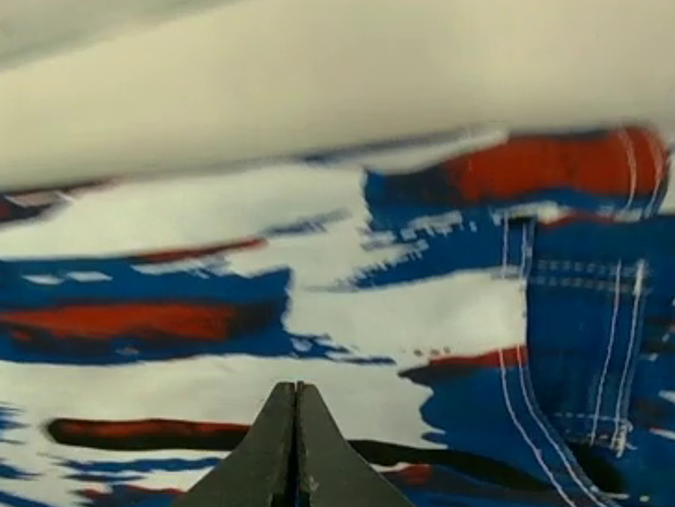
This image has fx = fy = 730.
camera-to-stitched pocket distance = 0.249 meters
the spot at pixel (62, 80) depth = 0.325 meters
